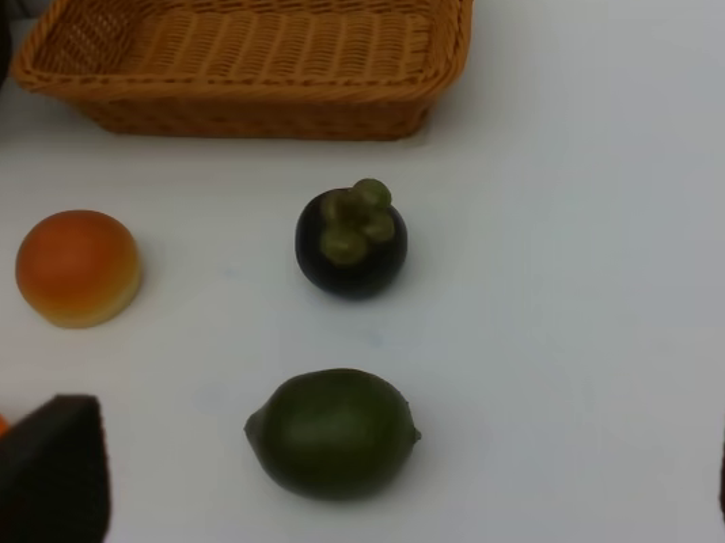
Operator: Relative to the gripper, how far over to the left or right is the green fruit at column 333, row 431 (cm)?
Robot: left by 2.3
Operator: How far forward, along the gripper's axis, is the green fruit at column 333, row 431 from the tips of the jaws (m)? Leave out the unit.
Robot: 0.199
